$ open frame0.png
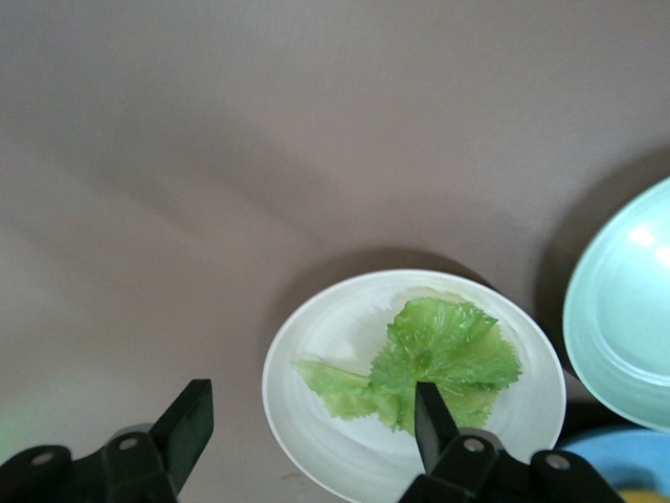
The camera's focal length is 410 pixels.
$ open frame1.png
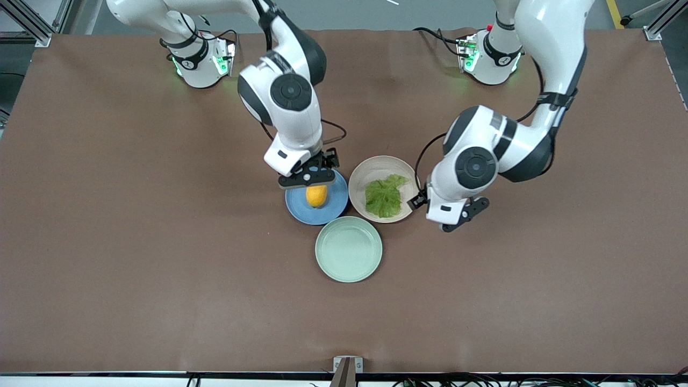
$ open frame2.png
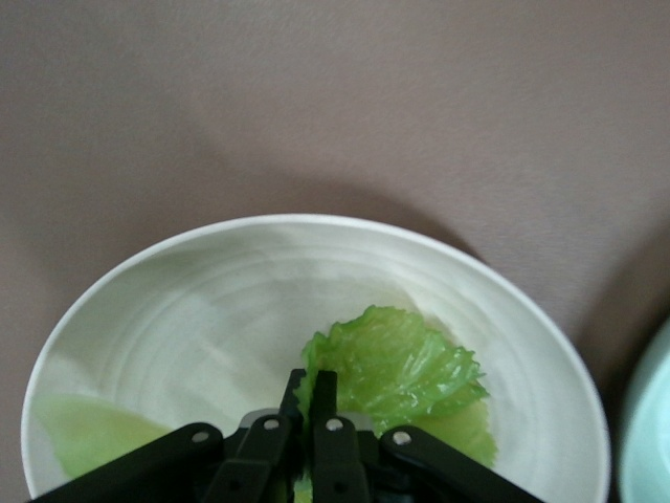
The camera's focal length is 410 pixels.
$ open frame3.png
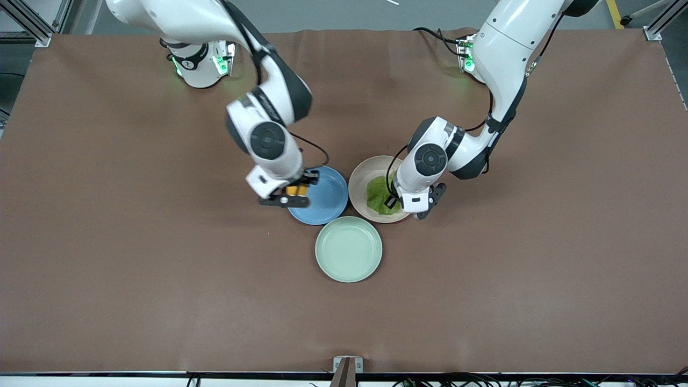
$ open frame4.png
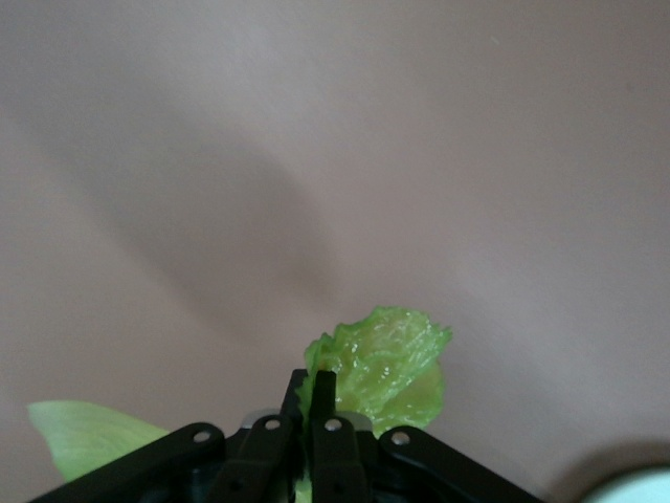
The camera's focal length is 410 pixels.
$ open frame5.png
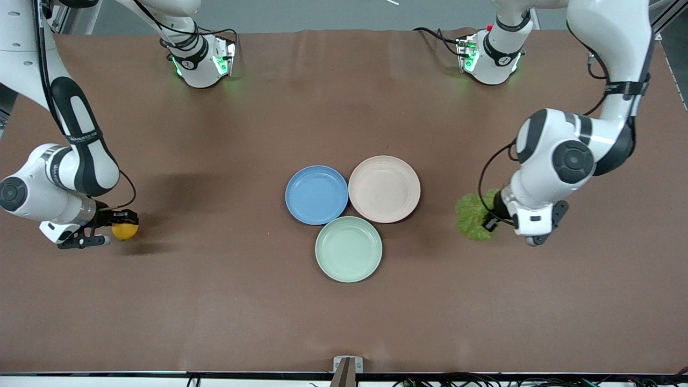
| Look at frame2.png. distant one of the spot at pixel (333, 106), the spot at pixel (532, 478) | the spot at pixel (532, 478) |
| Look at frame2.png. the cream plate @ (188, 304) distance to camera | 6 inches |
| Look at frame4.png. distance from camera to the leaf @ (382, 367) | 7 inches |
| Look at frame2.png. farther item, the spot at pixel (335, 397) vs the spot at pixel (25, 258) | the spot at pixel (25, 258) |
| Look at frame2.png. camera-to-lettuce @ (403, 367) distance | 6 inches |
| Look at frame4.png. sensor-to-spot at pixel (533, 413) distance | 14 inches |
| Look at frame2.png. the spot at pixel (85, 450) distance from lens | 6 inches |
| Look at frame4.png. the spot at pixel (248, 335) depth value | 13 inches |
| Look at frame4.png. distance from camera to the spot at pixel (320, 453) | 4 inches |
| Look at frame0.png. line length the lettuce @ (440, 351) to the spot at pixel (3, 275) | 15 inches |
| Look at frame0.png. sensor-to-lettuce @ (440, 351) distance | 11 inches |
